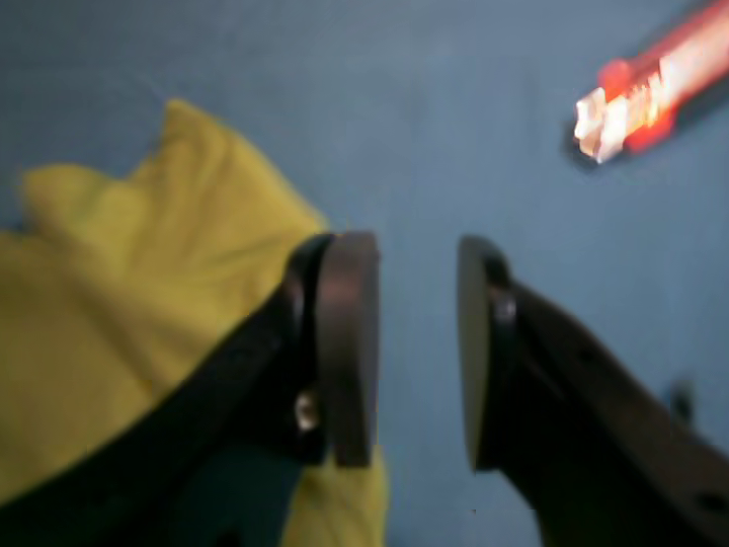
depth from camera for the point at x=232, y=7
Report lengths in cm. About 32.4cm from the camera.
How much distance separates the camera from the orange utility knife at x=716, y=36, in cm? 23.2cm.
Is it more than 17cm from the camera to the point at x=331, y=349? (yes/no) no
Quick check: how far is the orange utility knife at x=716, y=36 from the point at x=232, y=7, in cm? That's roughly 24.9cm.
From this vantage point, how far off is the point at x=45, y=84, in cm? 34.8cm or so.
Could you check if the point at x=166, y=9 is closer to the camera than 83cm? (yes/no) yes
